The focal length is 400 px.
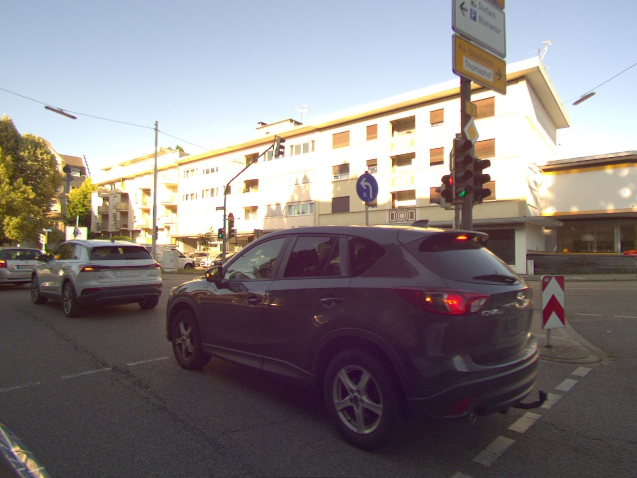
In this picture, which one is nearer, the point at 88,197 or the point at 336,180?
the point at 336,180

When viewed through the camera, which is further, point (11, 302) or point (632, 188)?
point (632, 188)

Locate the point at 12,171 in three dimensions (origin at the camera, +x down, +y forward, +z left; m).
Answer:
(-7.46, 45.24, 34.87)

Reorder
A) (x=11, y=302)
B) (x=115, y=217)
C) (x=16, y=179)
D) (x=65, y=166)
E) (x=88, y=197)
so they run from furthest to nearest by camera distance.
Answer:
(x=65, y=166)
(x=88, y=197)
(x=115, y=217)
(x=16, y=179)
(x=11, y=302)

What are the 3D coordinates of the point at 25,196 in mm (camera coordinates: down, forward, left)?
(-4407, 42624, 31420)

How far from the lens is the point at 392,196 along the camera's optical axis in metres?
30.9

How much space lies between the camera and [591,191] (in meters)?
26.4

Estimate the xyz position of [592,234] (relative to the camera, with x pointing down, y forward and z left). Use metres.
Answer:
(-0.37, 31.90, -22.04)

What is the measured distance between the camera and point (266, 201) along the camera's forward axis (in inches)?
1572

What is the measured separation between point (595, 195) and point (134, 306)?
28752mm

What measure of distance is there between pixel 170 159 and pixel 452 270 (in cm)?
5365

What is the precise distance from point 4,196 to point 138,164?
862 inches

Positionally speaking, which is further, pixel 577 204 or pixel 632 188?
pixel 577 204

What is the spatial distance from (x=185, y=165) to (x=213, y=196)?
6.31m

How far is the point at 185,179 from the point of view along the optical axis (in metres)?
49.9

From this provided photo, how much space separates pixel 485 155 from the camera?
87.4 feet

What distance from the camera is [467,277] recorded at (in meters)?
2.73

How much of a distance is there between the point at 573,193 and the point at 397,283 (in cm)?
2976

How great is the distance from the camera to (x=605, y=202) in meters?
25.8

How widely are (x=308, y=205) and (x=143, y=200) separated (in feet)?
103

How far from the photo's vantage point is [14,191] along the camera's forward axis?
42470 millimetres

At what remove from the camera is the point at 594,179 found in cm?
2626

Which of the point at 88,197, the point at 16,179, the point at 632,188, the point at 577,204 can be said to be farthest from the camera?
the point at 88,197
